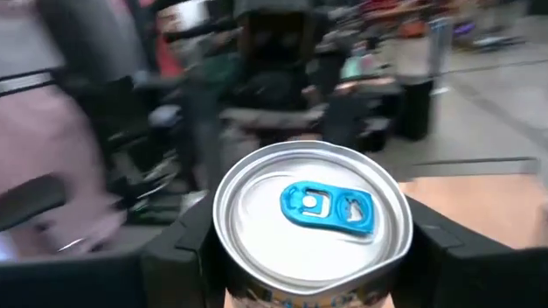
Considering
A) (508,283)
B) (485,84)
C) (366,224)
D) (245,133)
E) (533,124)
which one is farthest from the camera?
(485,84)

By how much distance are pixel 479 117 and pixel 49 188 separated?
11.912 ft

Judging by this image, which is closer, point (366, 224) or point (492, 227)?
point (366, 224)

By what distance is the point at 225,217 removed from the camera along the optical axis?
7.7 cm

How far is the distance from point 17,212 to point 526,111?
4.097 metres

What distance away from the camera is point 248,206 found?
80mm

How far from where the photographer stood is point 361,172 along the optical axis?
0.290ft

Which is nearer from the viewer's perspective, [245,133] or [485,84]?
[245,133]

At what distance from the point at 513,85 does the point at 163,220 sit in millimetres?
4242

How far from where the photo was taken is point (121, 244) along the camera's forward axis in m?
2.153

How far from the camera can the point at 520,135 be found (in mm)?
2385

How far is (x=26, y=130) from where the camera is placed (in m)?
1.965

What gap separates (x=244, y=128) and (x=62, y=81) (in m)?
2.498

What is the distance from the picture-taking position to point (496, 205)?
0.476m

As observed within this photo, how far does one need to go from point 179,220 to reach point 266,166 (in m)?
0.030

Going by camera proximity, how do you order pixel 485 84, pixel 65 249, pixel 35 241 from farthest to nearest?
1. pixel 485 84
2. pixel 65 249
3. pixel 35 241

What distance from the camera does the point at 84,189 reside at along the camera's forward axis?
233.4 centimetres

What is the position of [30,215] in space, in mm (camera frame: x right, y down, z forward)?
(-1295, 328, 1500)

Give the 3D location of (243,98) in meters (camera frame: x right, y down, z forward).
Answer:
(-0.021, -0.038, 0.194)

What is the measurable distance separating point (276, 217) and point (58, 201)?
6.414 ft

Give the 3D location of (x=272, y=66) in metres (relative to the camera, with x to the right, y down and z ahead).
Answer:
(-0.001, -0.058, 0.188)

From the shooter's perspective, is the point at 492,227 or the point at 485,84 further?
the point at 485,84

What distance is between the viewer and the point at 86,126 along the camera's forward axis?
234.9 cm
